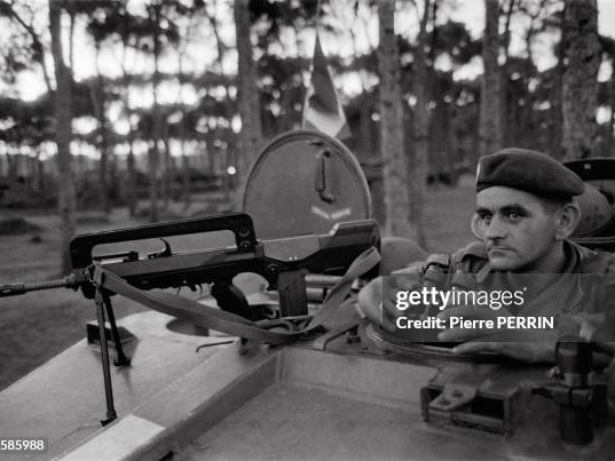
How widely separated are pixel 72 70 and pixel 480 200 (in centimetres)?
1678

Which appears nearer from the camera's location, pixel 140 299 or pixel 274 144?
pixel 140 299

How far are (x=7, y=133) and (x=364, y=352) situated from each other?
18.3 feet

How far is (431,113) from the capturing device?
4109 centimetres

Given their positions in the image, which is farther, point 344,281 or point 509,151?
point 344,281

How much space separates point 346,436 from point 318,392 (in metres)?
0.37

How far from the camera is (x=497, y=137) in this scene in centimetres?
1117

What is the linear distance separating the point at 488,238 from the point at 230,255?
1.24 metres

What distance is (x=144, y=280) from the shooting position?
2.77 meters

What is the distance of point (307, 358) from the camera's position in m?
2.40

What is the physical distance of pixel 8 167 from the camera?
1100cm

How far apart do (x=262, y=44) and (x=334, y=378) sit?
24.0 m

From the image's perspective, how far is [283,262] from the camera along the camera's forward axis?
3.01 metres

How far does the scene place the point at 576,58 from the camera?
209 inches

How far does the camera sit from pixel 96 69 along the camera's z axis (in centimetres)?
2527

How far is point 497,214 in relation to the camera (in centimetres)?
218

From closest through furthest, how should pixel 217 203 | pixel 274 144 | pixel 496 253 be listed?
pixel 496 253 < pixel 274 144 < pixel 217 203

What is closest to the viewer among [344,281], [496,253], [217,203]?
[496,253]

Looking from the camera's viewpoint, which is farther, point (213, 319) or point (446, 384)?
point (213, 319)

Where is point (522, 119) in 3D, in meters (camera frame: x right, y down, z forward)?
(12.87, -6.64, 36.22)

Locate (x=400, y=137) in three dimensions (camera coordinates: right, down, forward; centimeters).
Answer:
(150, -150, 984)

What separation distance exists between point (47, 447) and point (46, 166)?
39141 mm

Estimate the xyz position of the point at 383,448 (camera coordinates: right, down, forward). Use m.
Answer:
(0.22, 0.64, 1.79)
